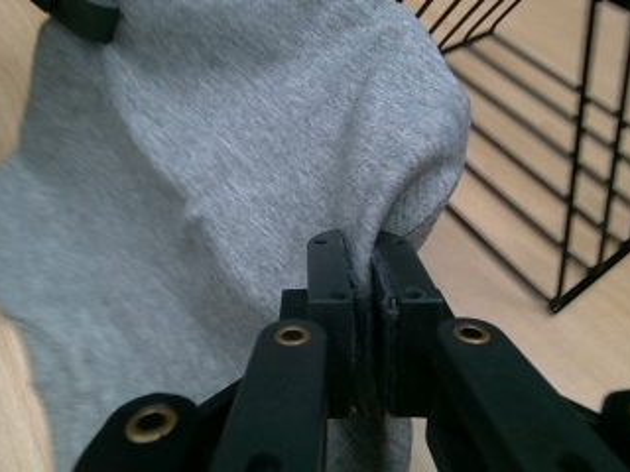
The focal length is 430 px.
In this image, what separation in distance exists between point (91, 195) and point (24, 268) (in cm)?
4.8

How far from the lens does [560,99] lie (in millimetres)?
304

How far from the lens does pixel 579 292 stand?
215 millimetres

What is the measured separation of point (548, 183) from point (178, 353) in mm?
228

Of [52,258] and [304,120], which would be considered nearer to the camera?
[304,120]

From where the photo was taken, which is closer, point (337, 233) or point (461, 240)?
point (337, 233)

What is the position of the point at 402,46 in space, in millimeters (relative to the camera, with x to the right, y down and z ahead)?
(28, -60, 134)

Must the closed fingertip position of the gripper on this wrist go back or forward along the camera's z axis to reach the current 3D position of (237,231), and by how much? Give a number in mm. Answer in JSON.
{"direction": "forward", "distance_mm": 30}

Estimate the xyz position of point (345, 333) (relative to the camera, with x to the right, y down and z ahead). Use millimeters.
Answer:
(5, 17, 77)

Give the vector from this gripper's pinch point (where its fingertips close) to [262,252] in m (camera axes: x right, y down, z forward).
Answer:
(-0.026, -0.001, 0.021)

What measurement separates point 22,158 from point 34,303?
9.0 centimetres

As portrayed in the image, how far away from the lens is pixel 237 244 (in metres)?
0.139

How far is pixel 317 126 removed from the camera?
14.2 centimetres

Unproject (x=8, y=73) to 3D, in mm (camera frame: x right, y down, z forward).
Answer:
(-217, -115, 302)

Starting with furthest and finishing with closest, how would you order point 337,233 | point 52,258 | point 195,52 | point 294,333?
point 52,258 → point 195,52 → point 337,233 → point 294,333

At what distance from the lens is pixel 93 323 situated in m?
0.196

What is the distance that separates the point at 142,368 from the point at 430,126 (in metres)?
0.156

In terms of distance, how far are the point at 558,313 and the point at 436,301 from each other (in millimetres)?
171

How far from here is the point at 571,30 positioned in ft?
1.170

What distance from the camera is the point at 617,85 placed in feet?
1.042

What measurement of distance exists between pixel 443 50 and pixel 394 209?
0.892ft

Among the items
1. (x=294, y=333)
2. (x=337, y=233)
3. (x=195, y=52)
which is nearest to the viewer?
(x=294, y=333)

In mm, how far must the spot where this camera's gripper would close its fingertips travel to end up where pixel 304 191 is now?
32

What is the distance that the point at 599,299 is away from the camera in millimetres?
217

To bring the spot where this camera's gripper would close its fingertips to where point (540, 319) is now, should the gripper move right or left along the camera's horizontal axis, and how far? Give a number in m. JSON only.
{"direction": "right", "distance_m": 0.102}

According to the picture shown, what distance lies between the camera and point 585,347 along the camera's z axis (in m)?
0.202

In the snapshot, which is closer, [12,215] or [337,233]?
[337,233]
